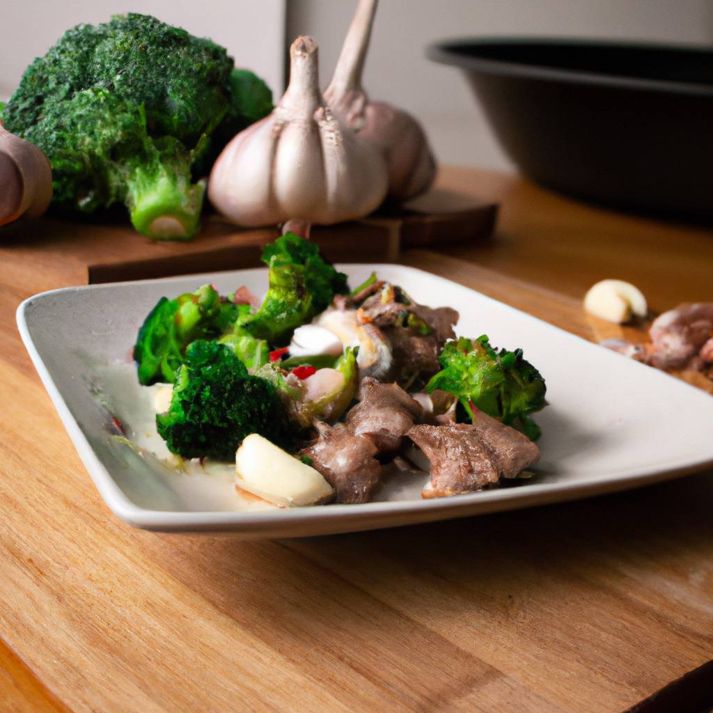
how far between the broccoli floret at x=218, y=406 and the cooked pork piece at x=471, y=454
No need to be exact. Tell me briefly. approx 81 millimetres
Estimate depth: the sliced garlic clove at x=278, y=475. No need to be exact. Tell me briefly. 398 millimetres.
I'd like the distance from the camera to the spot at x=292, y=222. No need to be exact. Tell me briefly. Roughly 636 millimetres from the viewpoint.
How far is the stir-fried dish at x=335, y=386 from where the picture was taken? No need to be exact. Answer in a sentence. It's about 447 millimetres away.
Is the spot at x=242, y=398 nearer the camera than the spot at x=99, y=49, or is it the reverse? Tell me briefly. The spot at x=242, y=398.
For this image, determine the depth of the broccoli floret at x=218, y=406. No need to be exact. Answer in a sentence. The camera is 423 millimetres from the broccoli floret at x=218, y=406.
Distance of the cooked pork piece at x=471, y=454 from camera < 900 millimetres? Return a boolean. true
